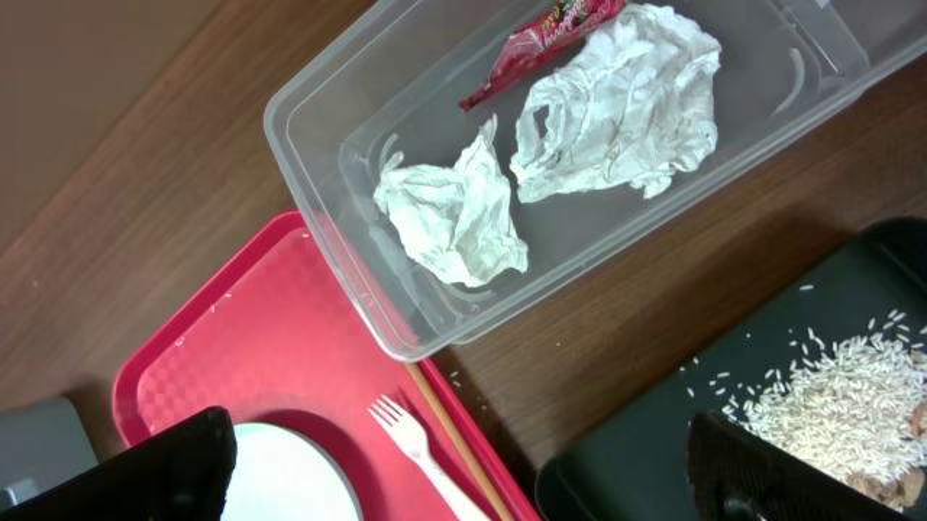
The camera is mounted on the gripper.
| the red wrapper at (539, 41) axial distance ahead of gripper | 28 centimetres. |
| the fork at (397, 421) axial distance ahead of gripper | 21 centimetres. |
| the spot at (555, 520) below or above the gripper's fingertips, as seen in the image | Below. |
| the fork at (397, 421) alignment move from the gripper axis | 5 centimetres to the left and 19 centimetres down. |
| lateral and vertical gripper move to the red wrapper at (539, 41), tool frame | 5 centimetres to the right and 7 centimetres up. |
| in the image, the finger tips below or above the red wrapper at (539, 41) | Below. |
